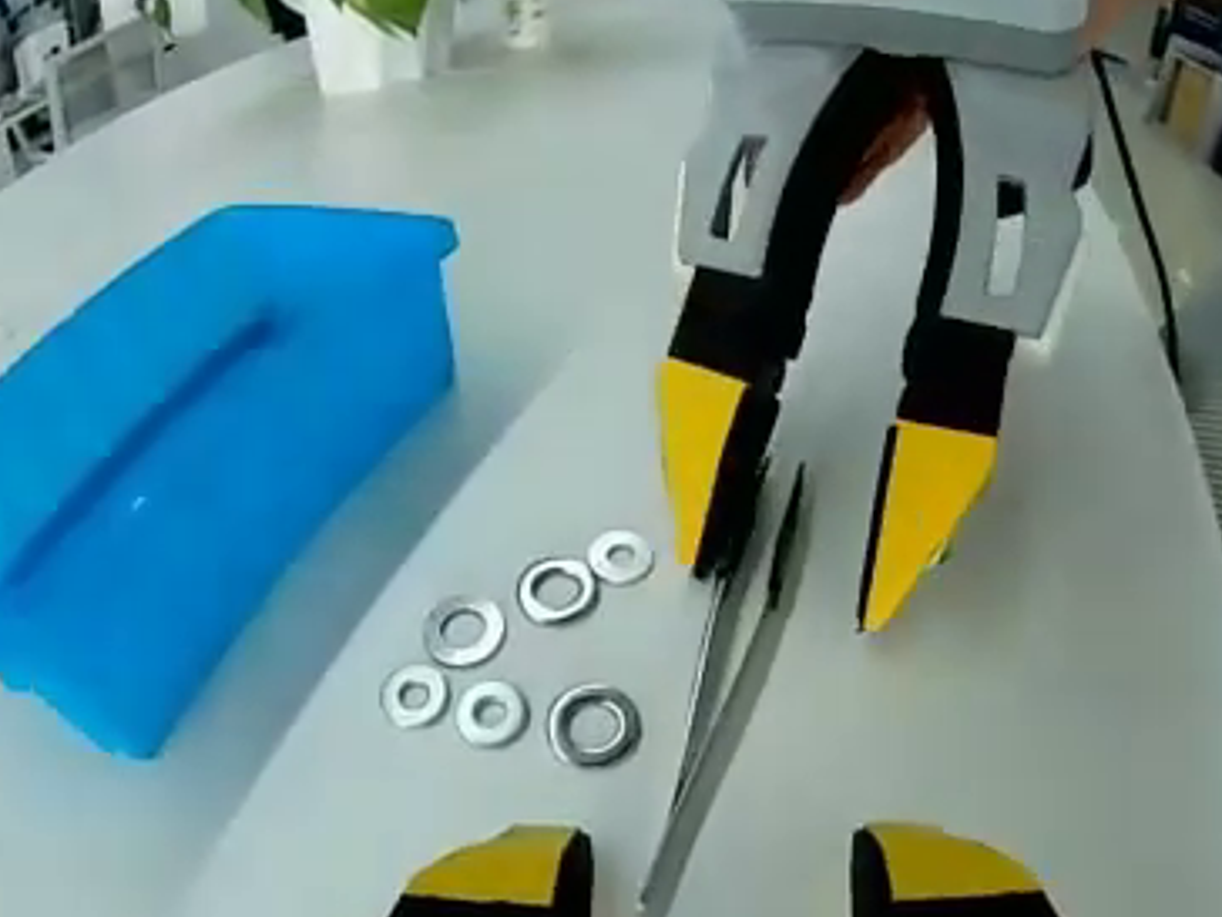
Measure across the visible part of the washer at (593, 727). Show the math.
True span ≈ 1.9 cm
Edges: (548, 727), (639, 727)
Apparent span = 639 - 548 = 91 px
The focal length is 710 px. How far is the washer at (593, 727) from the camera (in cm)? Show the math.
Distance = focal length · true span / apparent span = 710 · 1.9 / 91 = 14.8 cm
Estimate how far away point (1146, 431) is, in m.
0.23
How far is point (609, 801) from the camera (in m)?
0.13
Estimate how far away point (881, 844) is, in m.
0.10
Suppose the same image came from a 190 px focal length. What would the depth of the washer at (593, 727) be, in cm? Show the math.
Distance = focal length · true span / apparent span = 190 · 1.9 / 91 = 4.0 cm
